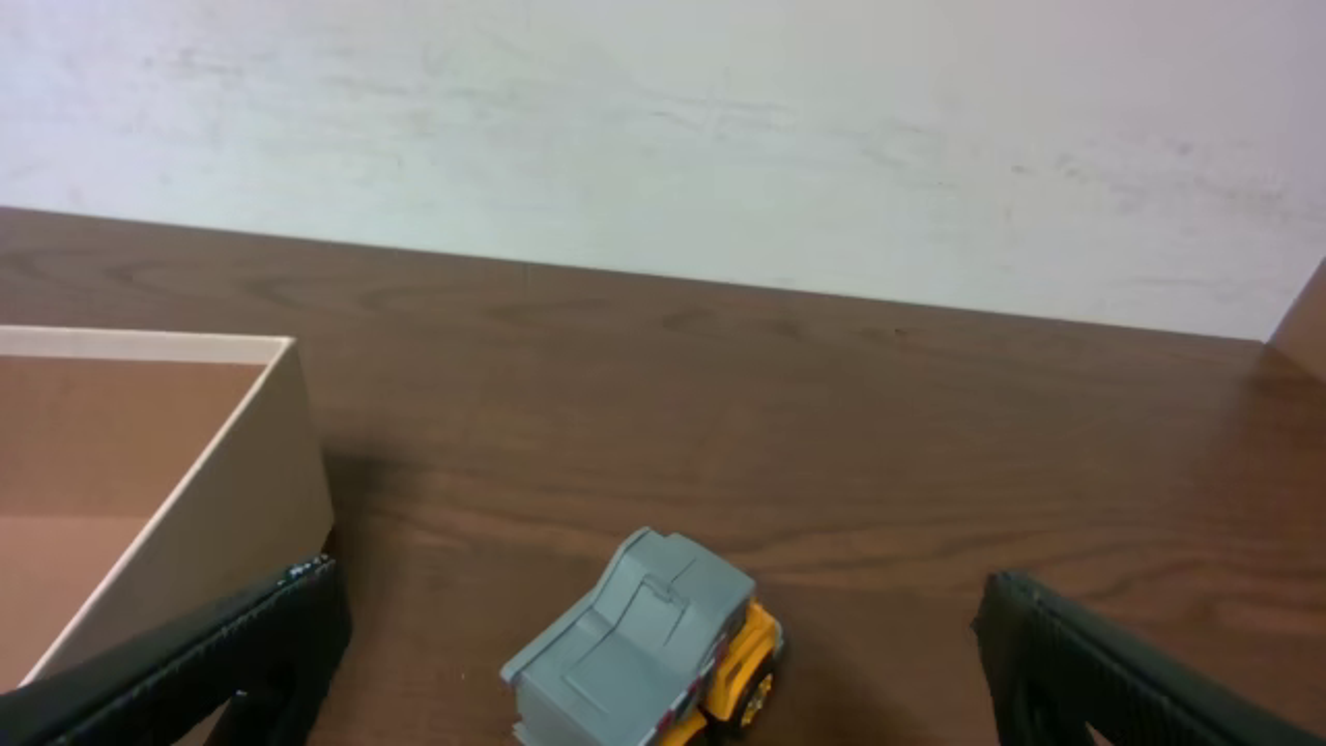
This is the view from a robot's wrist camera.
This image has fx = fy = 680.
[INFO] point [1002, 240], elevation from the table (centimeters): 7
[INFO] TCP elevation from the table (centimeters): 17
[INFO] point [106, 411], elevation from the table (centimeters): 6
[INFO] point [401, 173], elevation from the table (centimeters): 7
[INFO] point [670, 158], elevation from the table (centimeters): 11
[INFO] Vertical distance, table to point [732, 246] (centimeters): 4
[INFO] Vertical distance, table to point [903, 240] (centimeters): 6
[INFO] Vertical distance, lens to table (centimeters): 25
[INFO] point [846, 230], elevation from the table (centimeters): 6
